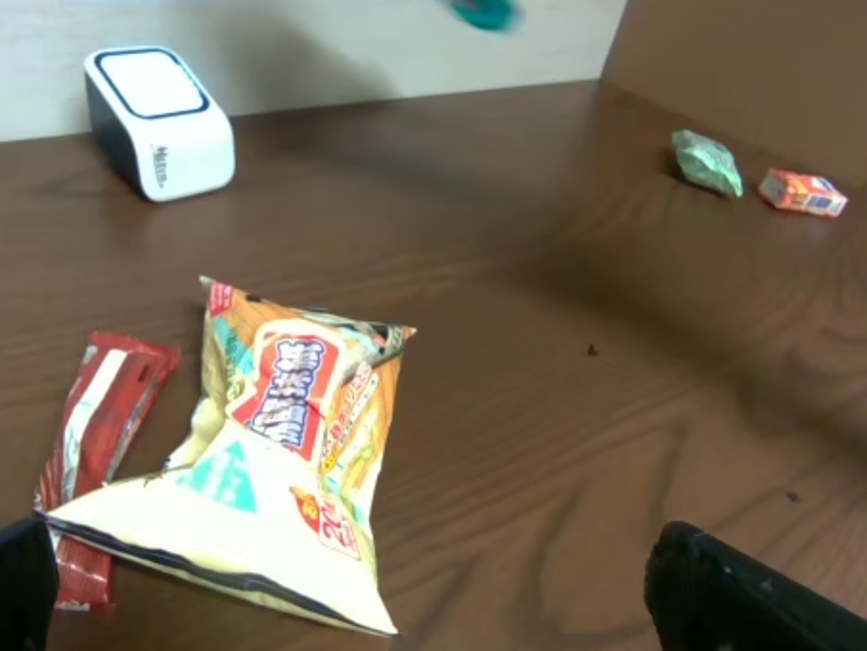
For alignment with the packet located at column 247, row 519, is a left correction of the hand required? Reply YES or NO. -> YES
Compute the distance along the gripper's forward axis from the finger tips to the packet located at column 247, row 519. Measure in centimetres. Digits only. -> 10.7
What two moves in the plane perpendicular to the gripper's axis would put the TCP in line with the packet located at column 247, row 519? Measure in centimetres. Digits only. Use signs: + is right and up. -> [-3.6, -9.1]
